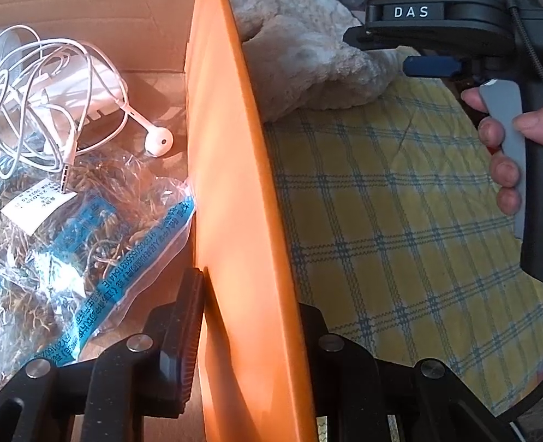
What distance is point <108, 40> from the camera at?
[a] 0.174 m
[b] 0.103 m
a
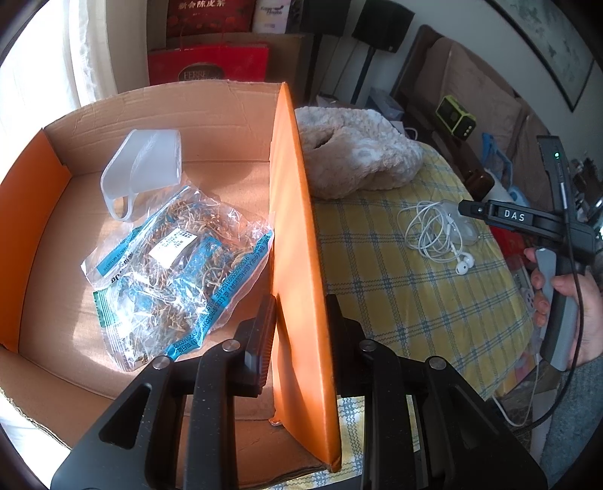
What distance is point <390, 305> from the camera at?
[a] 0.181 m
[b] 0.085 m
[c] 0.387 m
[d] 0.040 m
a
